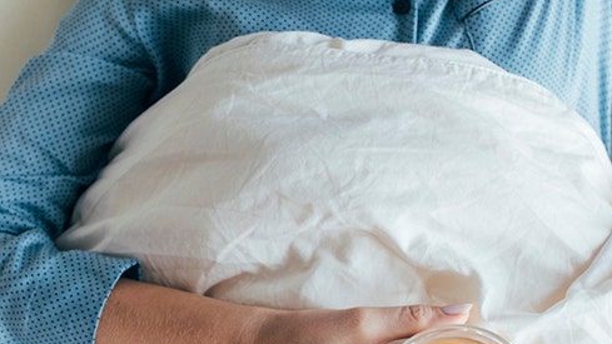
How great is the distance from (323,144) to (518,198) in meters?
0.16

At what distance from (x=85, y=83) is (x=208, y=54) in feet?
0.51

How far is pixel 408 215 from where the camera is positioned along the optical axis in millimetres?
814

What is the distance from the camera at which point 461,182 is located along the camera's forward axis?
83 centimetres

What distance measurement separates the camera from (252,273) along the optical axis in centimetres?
86

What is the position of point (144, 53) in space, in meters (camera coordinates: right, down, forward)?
(-0.18, -0.13, 1.12)

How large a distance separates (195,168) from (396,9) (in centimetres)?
34

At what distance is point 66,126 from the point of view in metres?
1.05

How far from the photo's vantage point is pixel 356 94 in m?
0.89

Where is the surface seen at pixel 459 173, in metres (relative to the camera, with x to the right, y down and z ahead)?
(0.12, 0.00, 0.84)

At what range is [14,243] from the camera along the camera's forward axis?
0.94m

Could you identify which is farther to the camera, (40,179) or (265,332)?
(40,179)

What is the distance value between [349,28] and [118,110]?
26cm

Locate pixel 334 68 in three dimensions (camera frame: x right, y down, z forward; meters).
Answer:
(0.02, -0.09, 0.91)

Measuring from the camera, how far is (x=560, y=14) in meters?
1.10

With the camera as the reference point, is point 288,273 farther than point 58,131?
No

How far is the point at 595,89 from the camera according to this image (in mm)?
1122

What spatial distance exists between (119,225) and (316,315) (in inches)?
8.9

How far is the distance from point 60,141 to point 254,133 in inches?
10.4

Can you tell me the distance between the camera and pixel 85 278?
898 millimetres

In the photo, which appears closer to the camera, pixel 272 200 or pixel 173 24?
pixel 272 200
